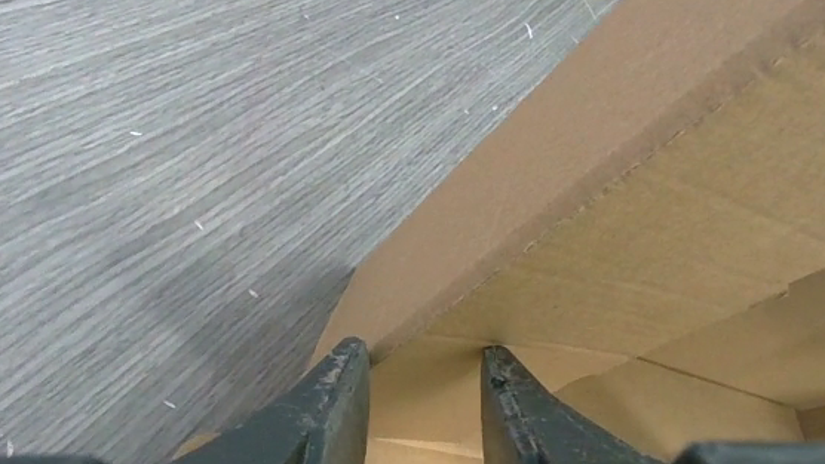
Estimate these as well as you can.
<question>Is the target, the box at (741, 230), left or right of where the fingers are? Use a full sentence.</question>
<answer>The lateral correction needed for the box is to the right.</answer>
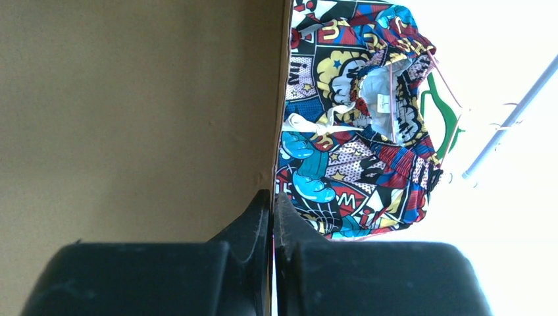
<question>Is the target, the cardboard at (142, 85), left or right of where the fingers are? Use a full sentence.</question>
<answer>The lateral correction needed for the cardboard is to the left.</answer>
